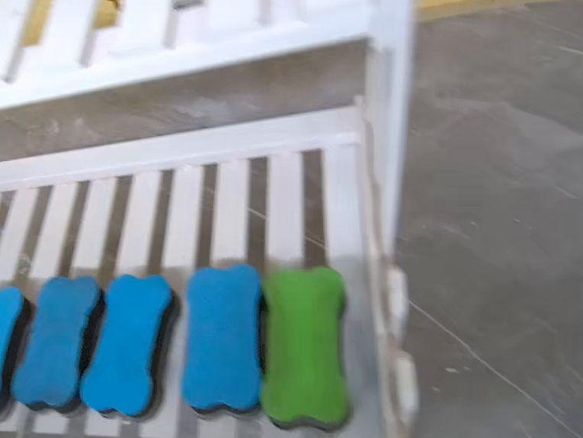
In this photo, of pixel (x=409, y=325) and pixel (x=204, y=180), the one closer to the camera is pixel (x=204, y=180).
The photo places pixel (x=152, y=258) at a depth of 31 cm.
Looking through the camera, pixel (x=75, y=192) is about 33 cm away.
